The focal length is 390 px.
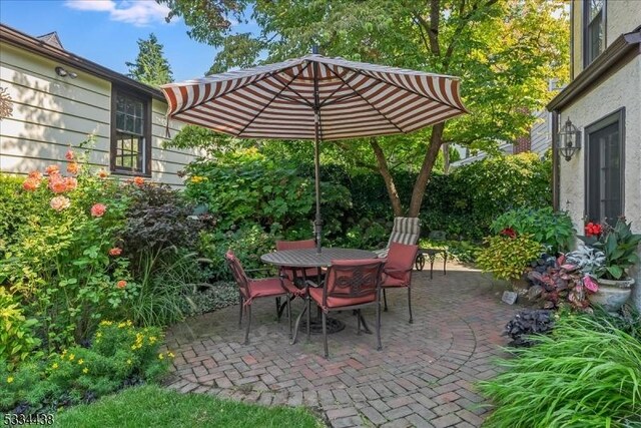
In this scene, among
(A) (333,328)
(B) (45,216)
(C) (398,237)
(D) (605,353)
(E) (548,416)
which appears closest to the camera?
(E) (548,416)

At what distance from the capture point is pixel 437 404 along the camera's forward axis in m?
2.75

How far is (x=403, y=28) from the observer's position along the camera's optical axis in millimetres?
7602

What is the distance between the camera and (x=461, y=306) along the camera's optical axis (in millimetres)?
5164

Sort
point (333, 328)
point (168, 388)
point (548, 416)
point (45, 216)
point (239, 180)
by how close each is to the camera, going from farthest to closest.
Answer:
1. point (239, 180)
2. point (333, 328)
3. point (45, 216)
4. point (168, 388)
5. point (548, 416)

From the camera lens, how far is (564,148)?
6.39 meters

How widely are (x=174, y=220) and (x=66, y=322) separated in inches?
56.2

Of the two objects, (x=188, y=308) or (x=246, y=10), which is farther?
(x=246, y=10)

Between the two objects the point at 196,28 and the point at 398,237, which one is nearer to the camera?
the point at 398,237

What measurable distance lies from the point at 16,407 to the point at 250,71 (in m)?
3.18

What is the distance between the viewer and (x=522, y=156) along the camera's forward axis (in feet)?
34.9

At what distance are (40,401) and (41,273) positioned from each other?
131 centimetres

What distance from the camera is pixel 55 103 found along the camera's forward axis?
6.48 m

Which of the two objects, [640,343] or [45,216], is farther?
[45,216]

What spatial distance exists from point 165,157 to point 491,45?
7.73m

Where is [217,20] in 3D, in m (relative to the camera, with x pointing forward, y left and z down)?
(8.47, 2.23, -4.19)

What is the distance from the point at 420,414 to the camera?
263cm

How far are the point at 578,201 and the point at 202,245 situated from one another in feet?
19.3

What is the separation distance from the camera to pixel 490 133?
8.13m

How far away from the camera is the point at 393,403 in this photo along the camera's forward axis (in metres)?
2.77

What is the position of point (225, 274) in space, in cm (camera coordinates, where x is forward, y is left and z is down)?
(636, 154, 98)

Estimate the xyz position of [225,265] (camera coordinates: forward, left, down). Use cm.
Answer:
(630, 153, 82)

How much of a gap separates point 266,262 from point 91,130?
202 inches
